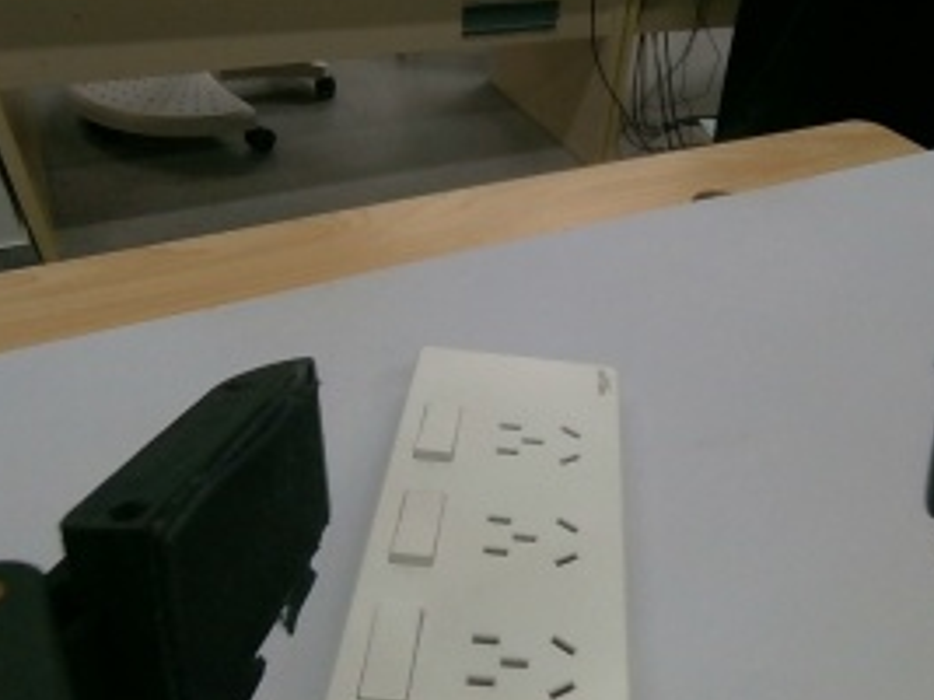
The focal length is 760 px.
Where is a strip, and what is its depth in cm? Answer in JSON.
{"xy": [491, 561], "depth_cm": 24.6}
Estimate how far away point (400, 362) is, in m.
0.35
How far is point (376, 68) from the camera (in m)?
2.15
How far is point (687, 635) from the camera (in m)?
0.26
